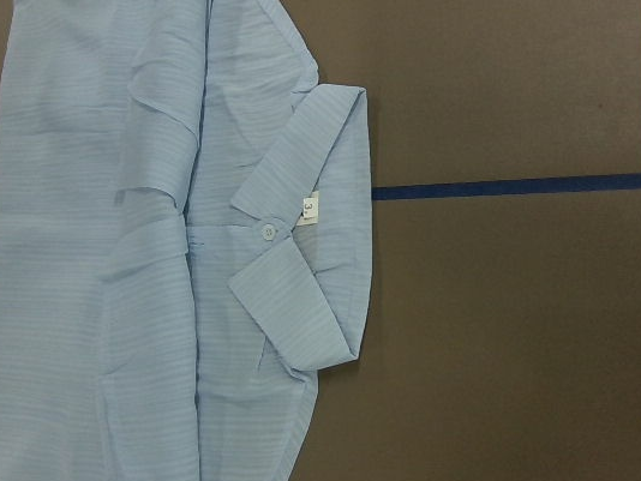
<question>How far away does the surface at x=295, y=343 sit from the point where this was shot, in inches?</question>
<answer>15.4 inches</answer>
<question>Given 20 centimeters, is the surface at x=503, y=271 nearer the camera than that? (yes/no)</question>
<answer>No</answer>
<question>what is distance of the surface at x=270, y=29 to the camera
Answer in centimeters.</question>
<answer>46.8 centimeters</answer>
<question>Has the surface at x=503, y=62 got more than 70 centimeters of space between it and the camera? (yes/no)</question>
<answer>No</answer>
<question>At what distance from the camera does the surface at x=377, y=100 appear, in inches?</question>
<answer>16.3 inches</answer>
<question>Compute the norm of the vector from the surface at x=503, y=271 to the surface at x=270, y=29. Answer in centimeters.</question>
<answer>27.9 centimeters</answer>
